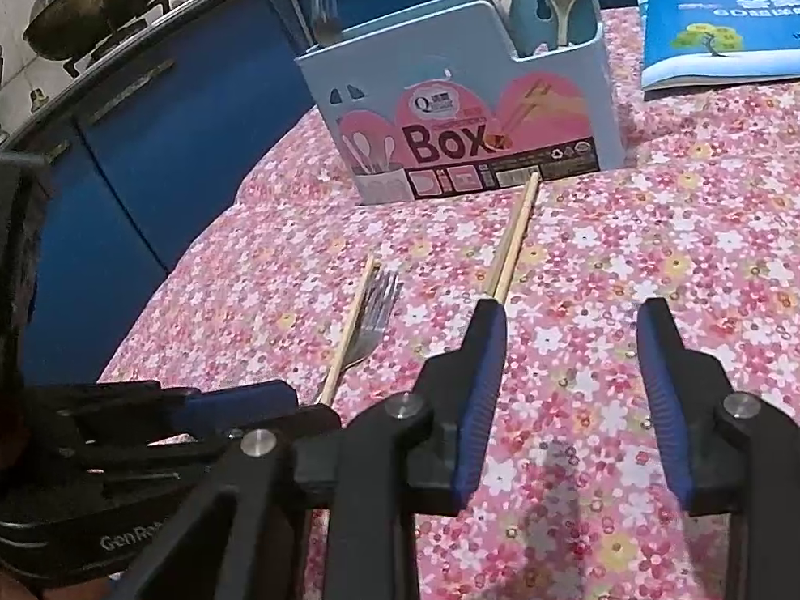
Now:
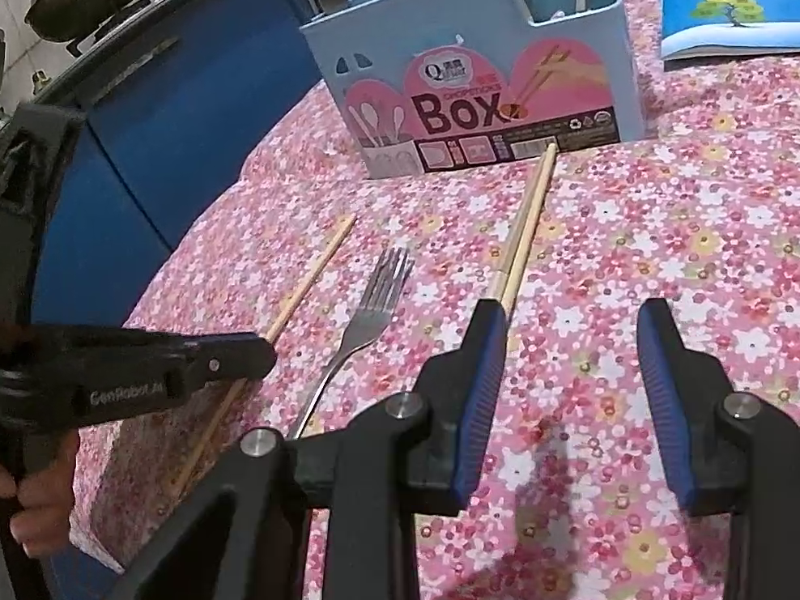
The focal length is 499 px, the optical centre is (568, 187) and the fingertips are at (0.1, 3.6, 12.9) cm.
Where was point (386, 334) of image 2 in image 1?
[378, 352]
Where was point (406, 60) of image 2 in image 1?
[397, 92]
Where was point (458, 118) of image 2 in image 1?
[446, 148]
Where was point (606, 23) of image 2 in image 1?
[585, 57]
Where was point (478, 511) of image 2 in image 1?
[464, 514]
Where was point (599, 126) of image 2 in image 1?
[579, 156]
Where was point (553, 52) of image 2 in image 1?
[536, 85]
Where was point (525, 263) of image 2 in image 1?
[509, 286]
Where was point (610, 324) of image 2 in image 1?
[586, 342]
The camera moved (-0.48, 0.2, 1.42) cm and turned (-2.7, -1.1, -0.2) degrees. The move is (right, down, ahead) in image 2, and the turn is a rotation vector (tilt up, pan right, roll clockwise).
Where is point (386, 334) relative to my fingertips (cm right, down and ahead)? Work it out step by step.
Same point in image 1: (378, 352)
Lens distortion: too large to triangulate
Estimated depth ~ 19.9 cm
Right of the camera ~ -7.9 cm
Down from the camera ~ 6.4 cm
From the fingertips = (right, down, depth) - fingertips = (-7.9, 6.4, 19.9) - (0.1, 3.6, 12.9) = (-8.0, 2.8, 7.0) cm
Between the fingers? no
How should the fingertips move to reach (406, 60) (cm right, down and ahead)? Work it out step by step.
Same point in image 1: (397, 92)
Lens distortion: small
With the camera's turn undone = (397, 92) rotated by (2.7, 1.1, 0.2) degrees = (406, 67)
Parallax in y = 67 - 60 = 7 px, too small to triangulate
Estimated depth ~ 25.7 cm
Right of the camera ~ -8.9 cm
Down from the camera ~ -7.0 cm
From the fingertips = (right, down, depth) - fingertips = (-8.9, -7.0, 25.7) - (0.1, 3.6, 12.9) = (-9.0, -10.6, 12.8) cm
Between the fingers? no
